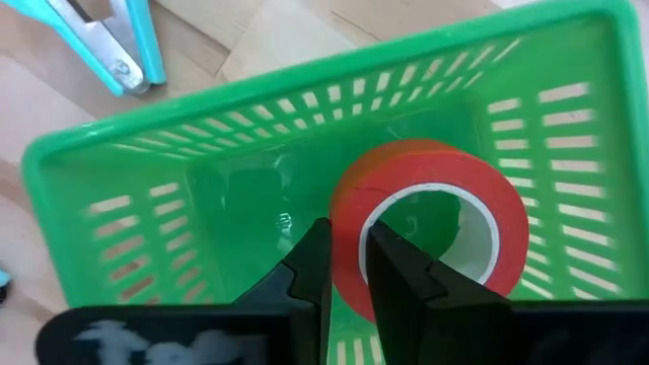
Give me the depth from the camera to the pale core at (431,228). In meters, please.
Estimated at 0.144 meters.

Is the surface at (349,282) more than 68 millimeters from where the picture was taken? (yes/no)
yes

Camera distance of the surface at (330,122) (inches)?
Roughly 5.1 inches from the viewpoint.

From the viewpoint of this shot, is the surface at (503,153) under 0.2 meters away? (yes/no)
yes

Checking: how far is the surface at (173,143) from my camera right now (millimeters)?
106 millimeters from the camera.

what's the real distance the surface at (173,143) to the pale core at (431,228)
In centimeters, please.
They're about 10.8 centimeters apart.

